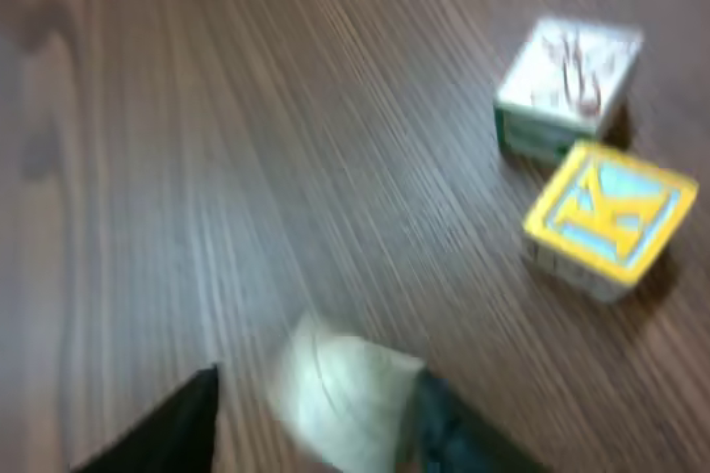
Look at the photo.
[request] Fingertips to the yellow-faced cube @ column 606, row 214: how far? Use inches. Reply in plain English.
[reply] Close to 3.3 inches.
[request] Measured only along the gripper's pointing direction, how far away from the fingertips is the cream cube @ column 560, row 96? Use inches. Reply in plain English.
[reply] 2.1 inches along the approach axis.
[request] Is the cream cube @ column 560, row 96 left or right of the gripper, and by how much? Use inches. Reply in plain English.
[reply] Around 2.7 inches to the right.
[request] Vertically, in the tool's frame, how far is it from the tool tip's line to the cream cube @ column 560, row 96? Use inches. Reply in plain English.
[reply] 2.2 inches up in the tool frame.
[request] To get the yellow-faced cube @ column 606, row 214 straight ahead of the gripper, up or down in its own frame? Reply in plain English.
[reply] It's up in the gripper's frame.
